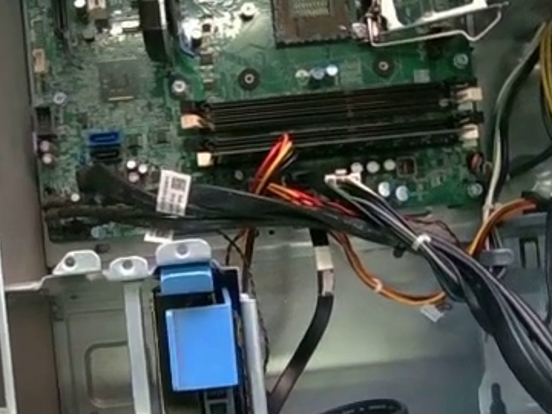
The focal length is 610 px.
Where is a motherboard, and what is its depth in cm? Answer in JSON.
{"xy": [319, 20], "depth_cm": 33.6}
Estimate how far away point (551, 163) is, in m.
0.342
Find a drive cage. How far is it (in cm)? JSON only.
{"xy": [143, 390], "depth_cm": 19.7}
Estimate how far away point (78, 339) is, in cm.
34.8
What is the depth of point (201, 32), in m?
0.329
